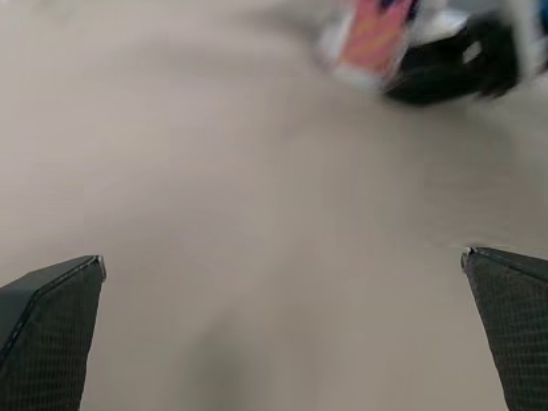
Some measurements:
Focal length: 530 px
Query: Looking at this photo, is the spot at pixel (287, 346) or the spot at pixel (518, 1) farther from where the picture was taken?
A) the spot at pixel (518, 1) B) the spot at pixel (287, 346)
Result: A
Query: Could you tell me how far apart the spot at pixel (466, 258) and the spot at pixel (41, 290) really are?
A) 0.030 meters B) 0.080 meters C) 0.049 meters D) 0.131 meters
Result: B
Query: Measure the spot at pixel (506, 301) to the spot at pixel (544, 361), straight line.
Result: 0.014 meters
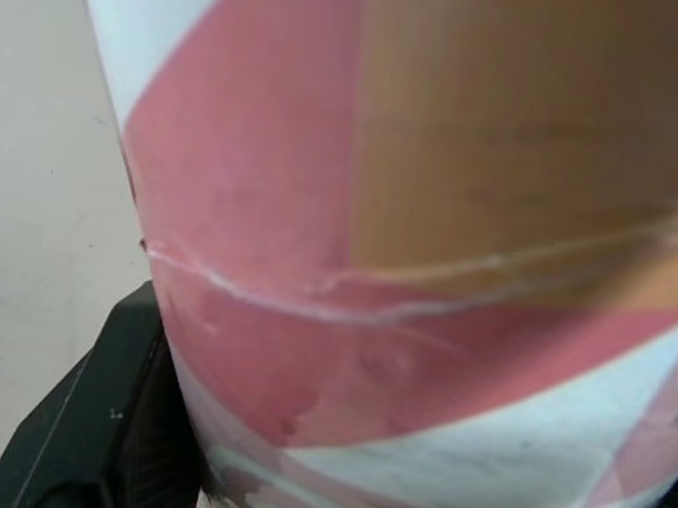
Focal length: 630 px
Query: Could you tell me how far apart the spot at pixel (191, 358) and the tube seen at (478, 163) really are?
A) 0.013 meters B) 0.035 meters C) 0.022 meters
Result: B
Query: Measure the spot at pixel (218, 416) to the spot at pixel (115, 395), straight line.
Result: 0.011 meters
